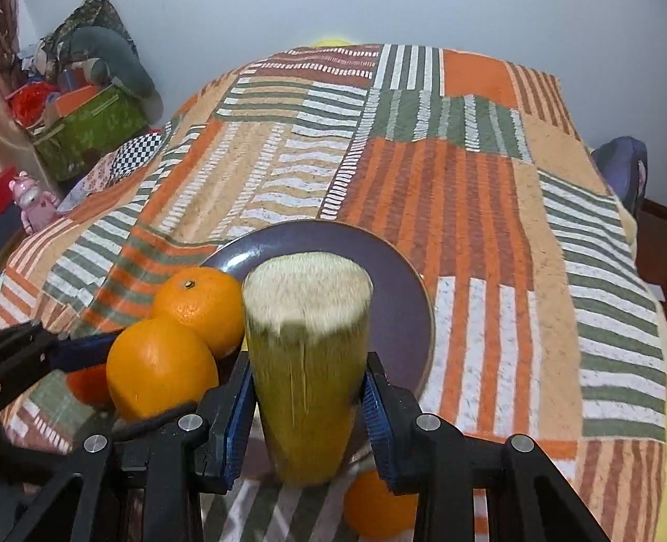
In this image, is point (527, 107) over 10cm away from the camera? yes
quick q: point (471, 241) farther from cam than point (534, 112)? no
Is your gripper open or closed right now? It is partly open, with its two fingers on either side of a yellow-green object with a pale top.
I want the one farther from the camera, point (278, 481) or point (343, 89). point (343, 89)
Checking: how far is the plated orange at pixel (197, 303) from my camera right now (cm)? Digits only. 17.8
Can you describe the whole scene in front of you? A surface covered with an orange, green, tan and white striped patchwork cloth holds a dark round plate and several orange fruits. Two black gripper fingers with blue inner edges are on either side of a yellow-green object with a pale, flat top. In the background there is a plain pale wall, with a pink toy figure and a pile of assorted items to the left.
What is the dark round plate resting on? It is resting on a striped patchwork cloth.
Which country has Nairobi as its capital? Kenya
